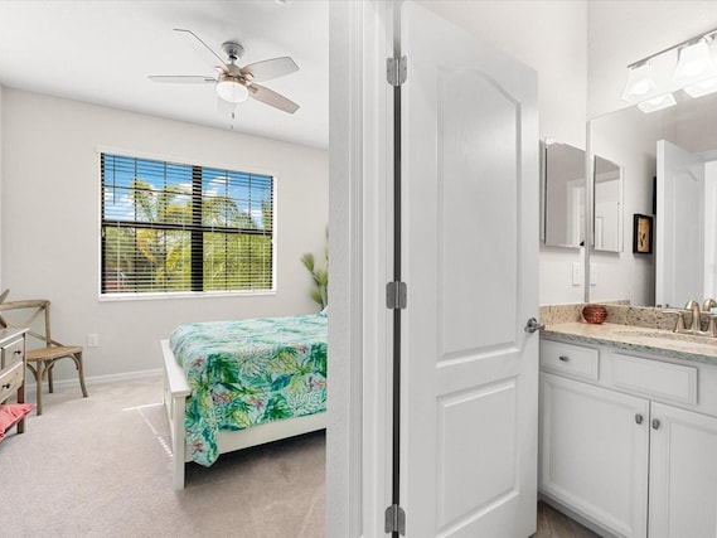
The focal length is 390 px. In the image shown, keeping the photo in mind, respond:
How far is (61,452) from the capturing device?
240 centimetres

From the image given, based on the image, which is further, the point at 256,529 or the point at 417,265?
the point at 256,529

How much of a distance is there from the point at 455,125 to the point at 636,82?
1.33m

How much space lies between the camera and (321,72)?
3165 millimetres

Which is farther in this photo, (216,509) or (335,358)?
(216,509)

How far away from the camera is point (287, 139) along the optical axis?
4.76 metres

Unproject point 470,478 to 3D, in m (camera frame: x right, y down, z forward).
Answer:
(0.41, 0.76, 1.44)

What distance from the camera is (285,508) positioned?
1894 mm

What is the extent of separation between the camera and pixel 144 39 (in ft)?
8.77

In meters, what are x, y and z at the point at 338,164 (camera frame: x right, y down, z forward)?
(-0.07, -0.37, 1.38)

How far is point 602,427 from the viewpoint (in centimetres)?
163

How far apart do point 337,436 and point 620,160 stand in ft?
6.71

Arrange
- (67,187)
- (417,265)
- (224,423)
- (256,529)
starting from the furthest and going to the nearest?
(67,187) → (224,423) → (256,529) → (417,265)

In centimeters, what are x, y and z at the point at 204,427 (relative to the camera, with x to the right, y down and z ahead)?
(-80, 83, 204)

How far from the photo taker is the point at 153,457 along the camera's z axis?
236 cm

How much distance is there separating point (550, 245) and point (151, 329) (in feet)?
12.6

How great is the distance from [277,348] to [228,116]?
276 centimetres

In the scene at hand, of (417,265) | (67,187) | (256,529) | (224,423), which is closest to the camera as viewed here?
(417,265)

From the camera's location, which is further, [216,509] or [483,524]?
[216,509]

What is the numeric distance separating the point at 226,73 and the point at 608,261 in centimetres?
264

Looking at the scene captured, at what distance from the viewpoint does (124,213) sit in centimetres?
402

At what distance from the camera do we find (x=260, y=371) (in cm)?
225

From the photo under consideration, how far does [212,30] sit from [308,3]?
2.39ft
